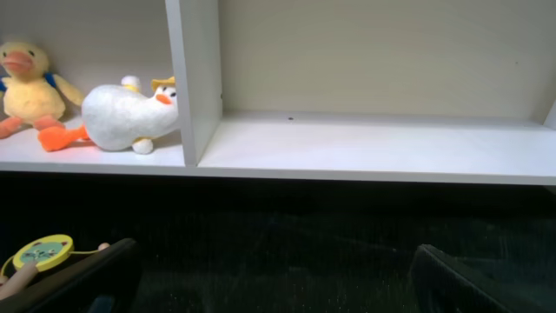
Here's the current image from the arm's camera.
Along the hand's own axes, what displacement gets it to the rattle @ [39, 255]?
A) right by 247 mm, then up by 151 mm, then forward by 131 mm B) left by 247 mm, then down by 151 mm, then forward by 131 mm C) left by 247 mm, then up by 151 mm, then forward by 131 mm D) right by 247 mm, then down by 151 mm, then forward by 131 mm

B

